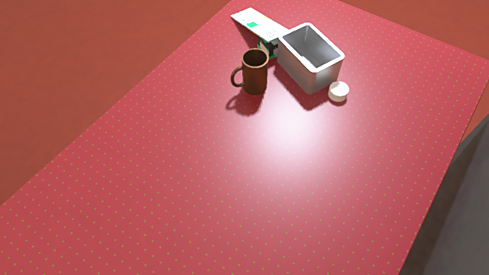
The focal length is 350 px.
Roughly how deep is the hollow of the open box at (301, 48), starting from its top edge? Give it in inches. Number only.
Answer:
3.1
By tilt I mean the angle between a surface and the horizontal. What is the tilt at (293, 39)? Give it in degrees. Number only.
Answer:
90
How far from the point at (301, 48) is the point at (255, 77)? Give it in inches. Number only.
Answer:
8.9
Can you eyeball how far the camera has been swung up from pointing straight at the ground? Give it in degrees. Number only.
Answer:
32
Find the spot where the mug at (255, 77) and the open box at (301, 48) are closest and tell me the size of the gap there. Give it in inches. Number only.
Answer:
2.7
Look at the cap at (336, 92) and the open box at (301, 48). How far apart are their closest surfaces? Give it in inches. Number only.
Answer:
0.5
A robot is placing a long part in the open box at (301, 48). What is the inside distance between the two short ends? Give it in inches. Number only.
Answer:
5.7
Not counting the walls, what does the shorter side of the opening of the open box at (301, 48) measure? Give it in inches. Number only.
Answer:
3.6
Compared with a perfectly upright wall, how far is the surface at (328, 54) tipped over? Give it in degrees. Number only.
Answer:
0
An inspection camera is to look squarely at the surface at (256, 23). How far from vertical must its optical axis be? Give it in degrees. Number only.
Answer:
17
